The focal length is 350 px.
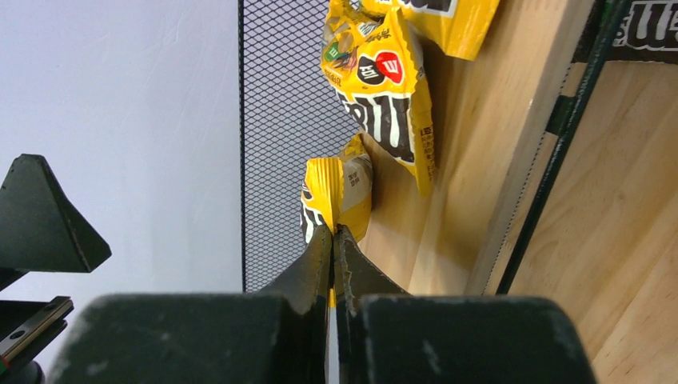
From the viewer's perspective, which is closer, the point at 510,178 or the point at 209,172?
the point at 510,178

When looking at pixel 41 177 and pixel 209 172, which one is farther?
pixel 209 172

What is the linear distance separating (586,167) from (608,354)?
122 millimetres

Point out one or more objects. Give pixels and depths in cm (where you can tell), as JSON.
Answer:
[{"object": "fine black mesh panel", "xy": [275, 120]}, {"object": "yellow candy bag", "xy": [337, 193], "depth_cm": 13.5}, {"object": "pale wooden plank", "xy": [472, 144], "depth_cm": 11.2}]

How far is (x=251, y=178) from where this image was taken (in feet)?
0.814

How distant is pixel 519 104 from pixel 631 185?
0.566 ft

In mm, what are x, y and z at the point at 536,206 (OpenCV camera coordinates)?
(58, 4, 101)

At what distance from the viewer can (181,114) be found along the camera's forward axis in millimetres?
527

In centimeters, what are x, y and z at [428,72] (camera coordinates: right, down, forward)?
(3.7, -4.9, 13.8)

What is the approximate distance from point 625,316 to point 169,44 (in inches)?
23.59

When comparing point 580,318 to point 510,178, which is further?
point 580,318

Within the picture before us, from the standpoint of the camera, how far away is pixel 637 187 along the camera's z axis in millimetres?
204

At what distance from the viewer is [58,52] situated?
18.91 inches

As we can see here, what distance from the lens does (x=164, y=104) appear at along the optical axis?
1.706ft

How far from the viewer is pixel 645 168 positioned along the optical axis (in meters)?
0.200

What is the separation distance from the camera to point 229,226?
1.863 ft

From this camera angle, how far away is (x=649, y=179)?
198mm

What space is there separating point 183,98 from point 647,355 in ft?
1.896
